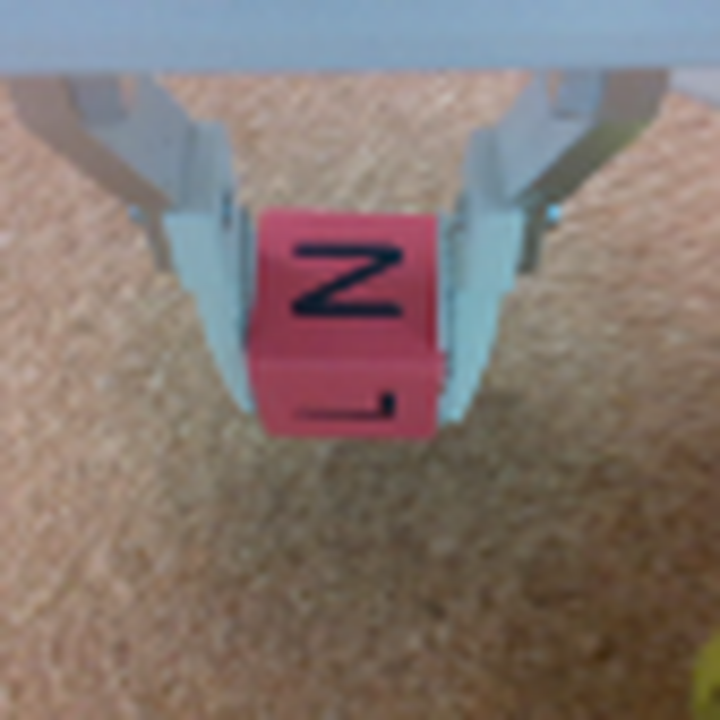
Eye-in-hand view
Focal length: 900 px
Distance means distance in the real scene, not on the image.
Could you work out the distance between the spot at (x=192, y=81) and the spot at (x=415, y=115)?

approximately 69mm

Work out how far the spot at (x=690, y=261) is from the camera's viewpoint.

approximately 223mm

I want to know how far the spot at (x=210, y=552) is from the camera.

approximately 200mm

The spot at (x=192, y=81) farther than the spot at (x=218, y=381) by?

approximately 50mm

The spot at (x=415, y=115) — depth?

approximately 255mm

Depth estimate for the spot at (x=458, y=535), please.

approximately 196mm

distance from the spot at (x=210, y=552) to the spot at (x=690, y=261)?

approximately 134mm

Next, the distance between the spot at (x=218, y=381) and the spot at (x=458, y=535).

approximately 70mm

